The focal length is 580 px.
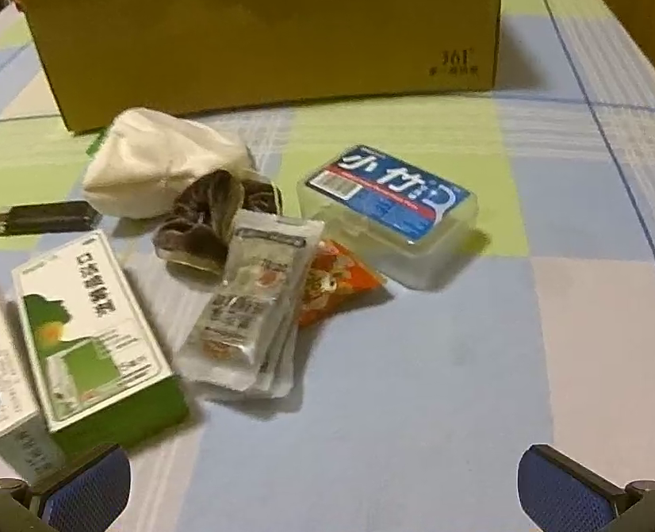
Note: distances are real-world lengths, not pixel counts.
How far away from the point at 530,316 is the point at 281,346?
0.121 metres

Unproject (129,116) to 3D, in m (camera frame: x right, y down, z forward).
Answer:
(-0.119, -0.092, 0.339)

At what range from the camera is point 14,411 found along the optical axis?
0.208 meters

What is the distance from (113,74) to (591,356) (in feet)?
1.207

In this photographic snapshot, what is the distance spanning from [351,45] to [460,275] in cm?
19.8

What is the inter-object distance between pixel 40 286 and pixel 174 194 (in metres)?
0.099

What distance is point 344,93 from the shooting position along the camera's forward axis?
0.430 meters

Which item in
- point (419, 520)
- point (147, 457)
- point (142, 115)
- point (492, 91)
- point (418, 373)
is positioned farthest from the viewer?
point (492, 91)

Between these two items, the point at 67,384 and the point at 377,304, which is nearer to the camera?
the point at 67,384

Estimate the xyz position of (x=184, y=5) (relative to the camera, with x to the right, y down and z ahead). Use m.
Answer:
(-0.097, -0.179, 0.371)

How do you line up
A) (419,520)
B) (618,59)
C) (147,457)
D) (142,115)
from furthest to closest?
(618,59) → (142,115) → (147,457) → (419,520)

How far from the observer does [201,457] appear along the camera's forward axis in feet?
0.768

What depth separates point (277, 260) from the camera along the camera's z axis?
0.264m

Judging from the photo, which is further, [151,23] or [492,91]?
[492,91]

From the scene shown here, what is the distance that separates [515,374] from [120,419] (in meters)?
0.171

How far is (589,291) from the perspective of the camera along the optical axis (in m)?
0.283

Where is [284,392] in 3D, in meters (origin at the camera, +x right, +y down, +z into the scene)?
(-0.018, 0.053, 0.246)

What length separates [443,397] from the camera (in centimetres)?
24.7

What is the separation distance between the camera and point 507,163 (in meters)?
0.366

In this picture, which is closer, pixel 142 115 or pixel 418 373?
pixel 418 373

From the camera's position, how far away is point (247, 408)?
9.85 inches

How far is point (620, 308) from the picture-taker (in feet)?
0.896
